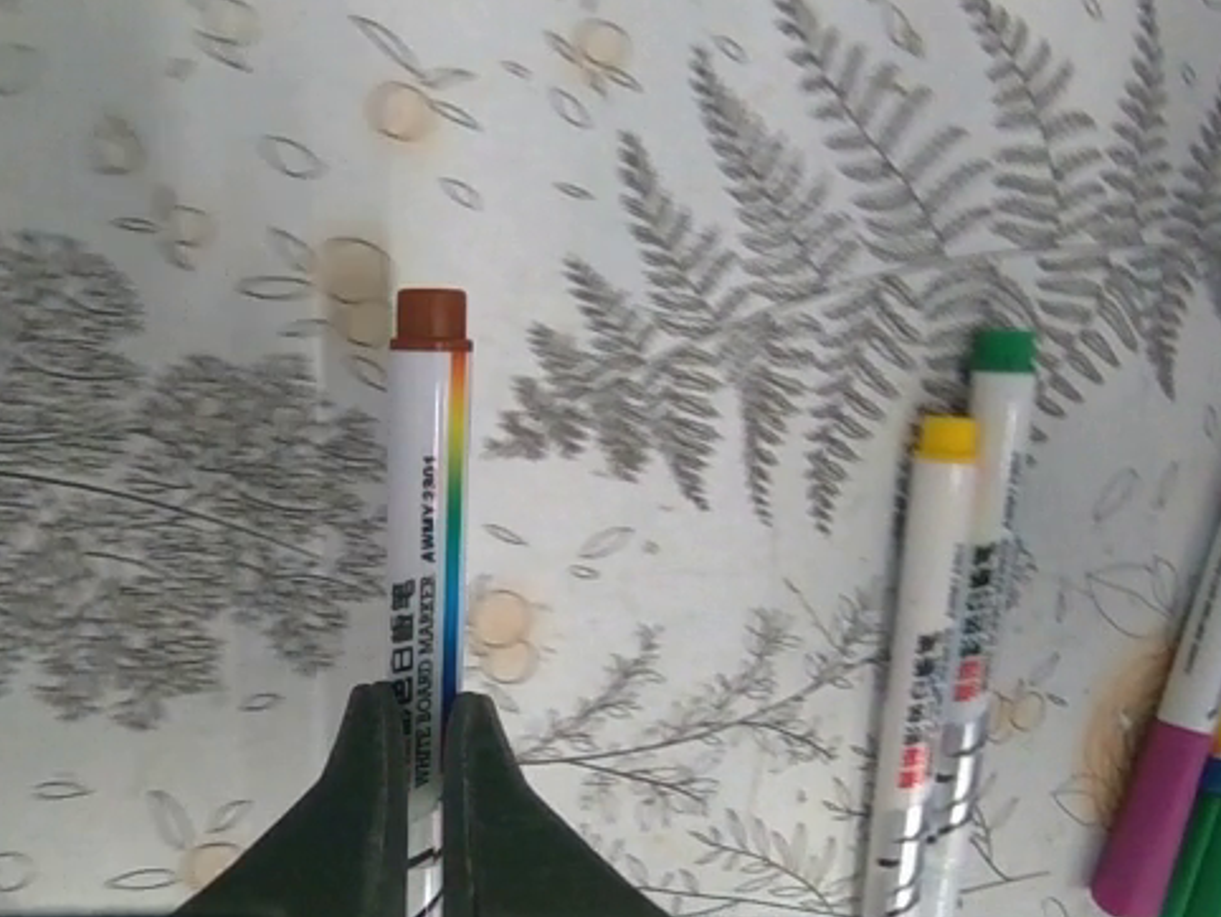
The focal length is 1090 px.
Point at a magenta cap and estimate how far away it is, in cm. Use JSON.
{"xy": [1131, 880], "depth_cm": 22.2}
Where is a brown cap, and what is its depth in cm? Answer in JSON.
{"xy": [429, 305], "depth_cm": 13.5}
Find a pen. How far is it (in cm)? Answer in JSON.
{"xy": [936, 502], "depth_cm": 19.0}
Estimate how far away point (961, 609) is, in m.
0.196
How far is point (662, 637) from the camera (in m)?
0.190
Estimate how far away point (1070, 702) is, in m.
0.220
